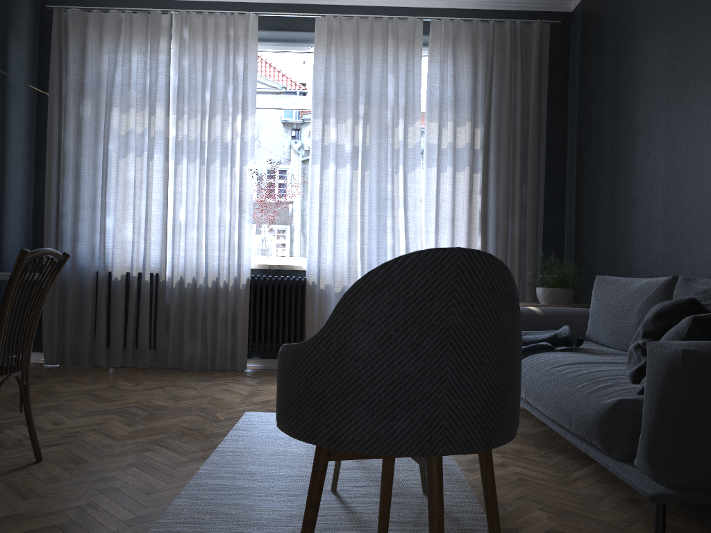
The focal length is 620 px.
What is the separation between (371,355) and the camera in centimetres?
133

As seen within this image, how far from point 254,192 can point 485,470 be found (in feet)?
13.0

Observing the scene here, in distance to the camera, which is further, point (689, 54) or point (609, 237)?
point (609, 237)

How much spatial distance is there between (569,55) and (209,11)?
2.88 meters

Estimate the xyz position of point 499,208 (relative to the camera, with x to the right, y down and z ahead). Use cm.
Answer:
(112, -53, 477)

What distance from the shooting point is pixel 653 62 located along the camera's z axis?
11.7ft

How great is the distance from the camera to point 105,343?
4.78 m

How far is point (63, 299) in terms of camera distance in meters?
4.81

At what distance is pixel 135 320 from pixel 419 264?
398 cm

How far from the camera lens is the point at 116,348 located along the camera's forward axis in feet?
15.6

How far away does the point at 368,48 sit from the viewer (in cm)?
476

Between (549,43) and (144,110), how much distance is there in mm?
3273

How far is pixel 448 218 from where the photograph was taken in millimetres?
4788

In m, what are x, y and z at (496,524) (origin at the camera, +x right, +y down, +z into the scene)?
(0.37, 0.65, 1.61)

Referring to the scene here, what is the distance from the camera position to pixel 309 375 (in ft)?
4.63

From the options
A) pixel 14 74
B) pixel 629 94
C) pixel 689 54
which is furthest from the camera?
pixel 14 74

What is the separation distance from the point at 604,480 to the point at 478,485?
505 mm

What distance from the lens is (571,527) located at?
6.13ft

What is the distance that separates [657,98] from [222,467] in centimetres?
306

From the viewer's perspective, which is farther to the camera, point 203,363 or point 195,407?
point 203,363

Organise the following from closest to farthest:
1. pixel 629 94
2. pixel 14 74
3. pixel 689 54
1. pixel 689 54
2. pixel 629 94
3. pixel 14 74

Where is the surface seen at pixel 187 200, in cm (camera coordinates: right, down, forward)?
(-129, -58, 474)
